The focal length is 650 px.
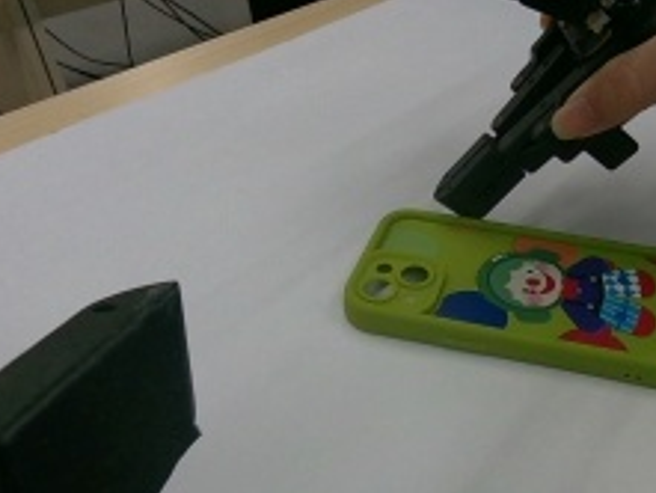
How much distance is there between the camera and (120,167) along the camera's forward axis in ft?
1.310

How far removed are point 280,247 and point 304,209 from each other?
0.034 meters

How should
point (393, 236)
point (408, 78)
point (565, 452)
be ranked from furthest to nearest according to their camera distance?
point (408, 78), point (393, 236), point (565, 452)

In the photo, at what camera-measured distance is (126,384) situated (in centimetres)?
8.4

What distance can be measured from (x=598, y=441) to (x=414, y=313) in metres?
0.088

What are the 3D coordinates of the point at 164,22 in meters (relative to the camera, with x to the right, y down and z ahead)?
(-0.529, -0.748, 2.284)

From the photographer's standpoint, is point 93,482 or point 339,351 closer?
point 93,482

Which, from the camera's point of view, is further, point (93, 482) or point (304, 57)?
point (304, 57)

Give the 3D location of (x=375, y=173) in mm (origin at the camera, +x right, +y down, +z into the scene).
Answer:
(29, -42, 376)

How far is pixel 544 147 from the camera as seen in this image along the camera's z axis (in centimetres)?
27.3

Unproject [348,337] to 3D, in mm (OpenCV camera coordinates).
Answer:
(10, 38, 275)

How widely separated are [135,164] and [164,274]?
10.9 cm

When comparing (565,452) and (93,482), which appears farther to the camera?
(565,452)

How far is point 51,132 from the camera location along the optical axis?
48.3cm

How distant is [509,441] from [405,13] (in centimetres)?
45.7

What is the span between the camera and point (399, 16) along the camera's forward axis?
58.1 cm

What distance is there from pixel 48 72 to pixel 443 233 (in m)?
1.636

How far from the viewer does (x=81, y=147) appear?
0.424m

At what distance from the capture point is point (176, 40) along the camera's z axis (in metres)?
2.196

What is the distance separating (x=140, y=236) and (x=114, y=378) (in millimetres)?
272

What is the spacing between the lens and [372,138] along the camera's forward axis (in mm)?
407

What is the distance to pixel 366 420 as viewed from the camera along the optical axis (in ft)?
0.788

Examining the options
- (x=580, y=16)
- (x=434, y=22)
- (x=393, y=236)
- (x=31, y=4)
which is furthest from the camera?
(x=31, y=4)
